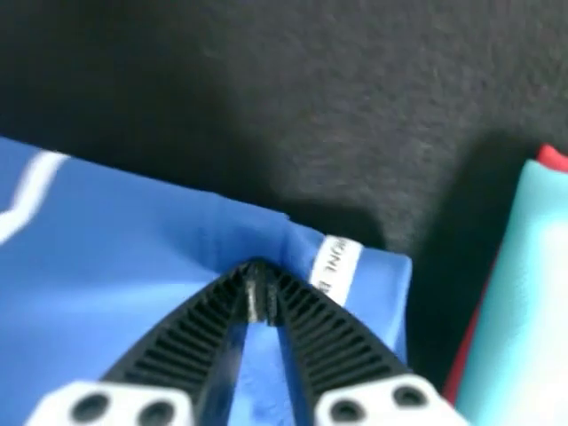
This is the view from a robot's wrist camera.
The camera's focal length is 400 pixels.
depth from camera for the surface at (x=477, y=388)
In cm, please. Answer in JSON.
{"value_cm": 11.1}
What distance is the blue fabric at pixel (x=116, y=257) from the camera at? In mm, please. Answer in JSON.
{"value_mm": 129}
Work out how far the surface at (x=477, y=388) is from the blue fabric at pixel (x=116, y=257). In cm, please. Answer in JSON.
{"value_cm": 11.3}
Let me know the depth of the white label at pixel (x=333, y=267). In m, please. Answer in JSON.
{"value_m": 0.123}
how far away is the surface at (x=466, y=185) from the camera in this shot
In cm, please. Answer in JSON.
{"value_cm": 13.9}
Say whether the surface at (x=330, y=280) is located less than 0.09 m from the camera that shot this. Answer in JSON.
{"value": false}
